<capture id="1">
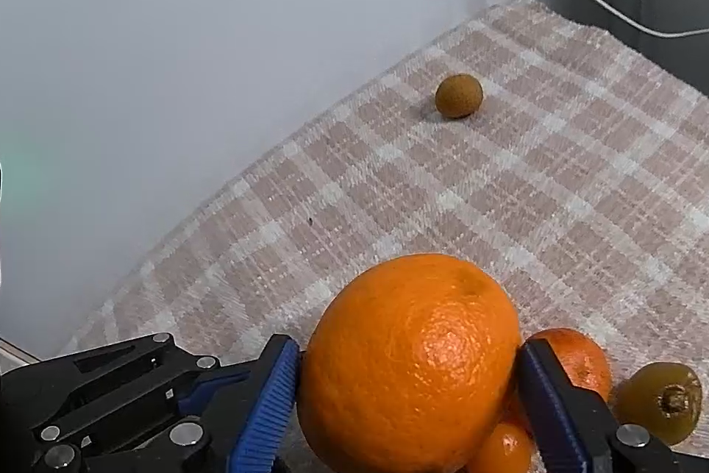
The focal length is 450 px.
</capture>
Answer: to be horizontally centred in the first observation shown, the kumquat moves left.
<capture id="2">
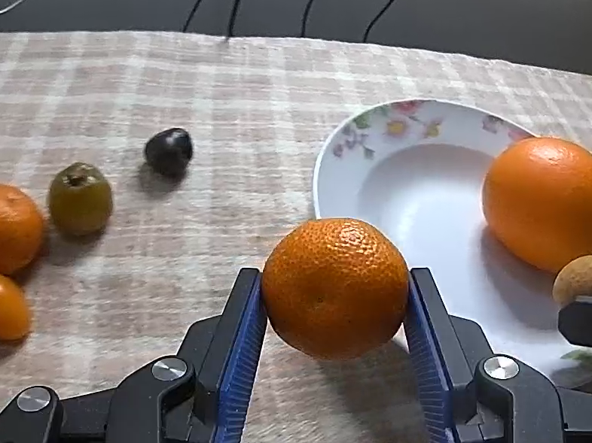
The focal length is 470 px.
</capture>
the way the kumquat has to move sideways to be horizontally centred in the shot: right.
